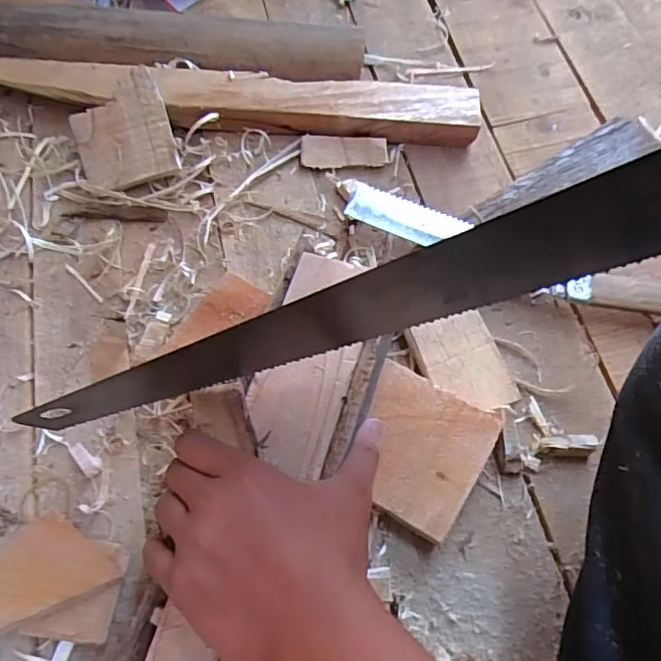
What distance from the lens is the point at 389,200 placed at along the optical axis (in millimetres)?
469

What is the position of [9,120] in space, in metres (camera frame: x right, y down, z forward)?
(-0.306, -0.201, 0.535)

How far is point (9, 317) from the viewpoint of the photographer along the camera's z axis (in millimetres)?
445

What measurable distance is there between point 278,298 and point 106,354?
14.9 centimetres

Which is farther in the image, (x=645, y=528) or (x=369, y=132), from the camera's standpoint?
(x=369, y=132)

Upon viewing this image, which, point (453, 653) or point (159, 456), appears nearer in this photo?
point (453, 653)

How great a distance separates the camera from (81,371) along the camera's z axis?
0.43 m

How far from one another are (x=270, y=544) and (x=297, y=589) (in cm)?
2.5

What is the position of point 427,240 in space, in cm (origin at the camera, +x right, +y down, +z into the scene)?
(7.9, -7.3, 45.7)

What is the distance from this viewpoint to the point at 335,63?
557 millimetres

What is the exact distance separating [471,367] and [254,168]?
265mm

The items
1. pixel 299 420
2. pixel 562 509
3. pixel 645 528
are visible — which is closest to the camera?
pixel 645 528

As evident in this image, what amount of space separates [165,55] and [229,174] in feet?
0.48

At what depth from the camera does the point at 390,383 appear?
40.3 cm

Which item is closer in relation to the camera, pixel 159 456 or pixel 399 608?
pixel 399 608

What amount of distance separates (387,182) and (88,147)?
0.27 meters

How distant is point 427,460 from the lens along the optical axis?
38.1cm

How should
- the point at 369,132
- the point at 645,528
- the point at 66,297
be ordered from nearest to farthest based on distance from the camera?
1. the point at 645,528
2. the point at 66,297
3. the point at 369,132

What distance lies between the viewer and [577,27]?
0.60 m

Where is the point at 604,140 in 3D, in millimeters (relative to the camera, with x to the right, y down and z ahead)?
(251, -175, 514)

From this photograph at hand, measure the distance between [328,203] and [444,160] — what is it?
119mm

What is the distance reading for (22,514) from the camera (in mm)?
380

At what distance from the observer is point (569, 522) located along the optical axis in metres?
0.39
